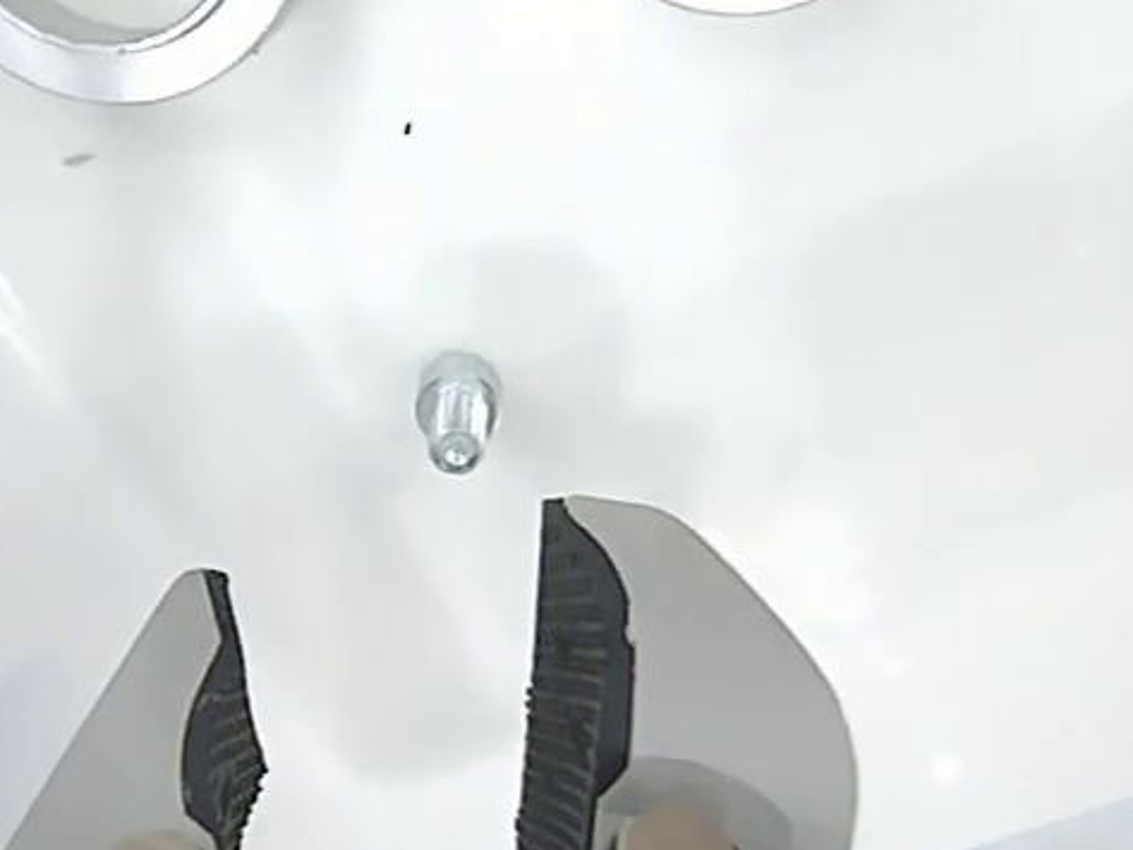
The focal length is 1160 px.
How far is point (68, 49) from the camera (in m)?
0.133
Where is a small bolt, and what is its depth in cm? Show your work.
Location: (456, 415)
Edges: (457, 350), (457, 475)
Size in the image = 475 − 350 = 125 px
Physical size ≈ 1.8 cm
Distance from the camera = focal length × physical size / size in the image = 1160 × 1.8 / 125 = 16.7 cm
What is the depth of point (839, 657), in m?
0.198
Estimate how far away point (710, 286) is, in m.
0.162
